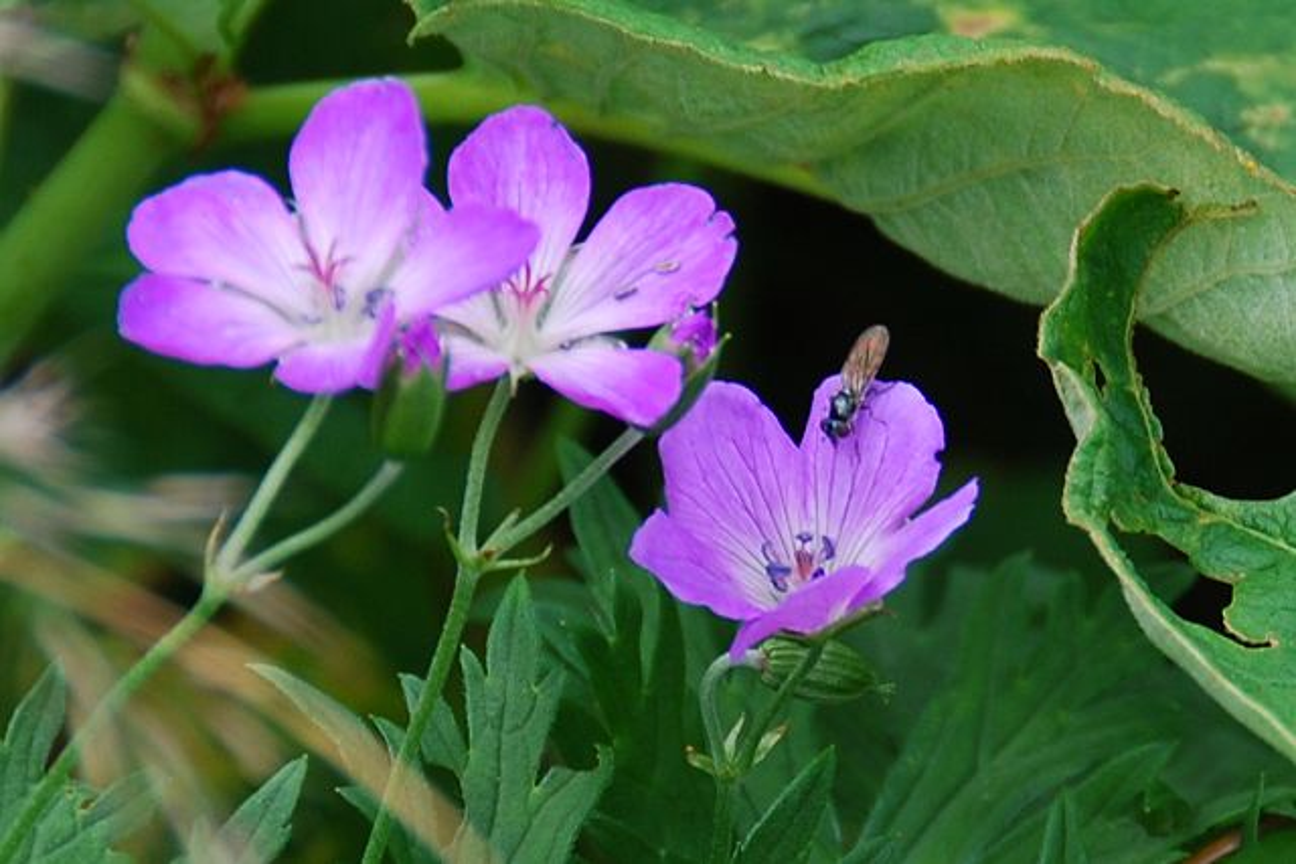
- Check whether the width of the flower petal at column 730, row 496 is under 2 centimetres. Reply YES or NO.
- YES
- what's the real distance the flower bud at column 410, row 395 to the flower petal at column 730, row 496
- 32 millimetres
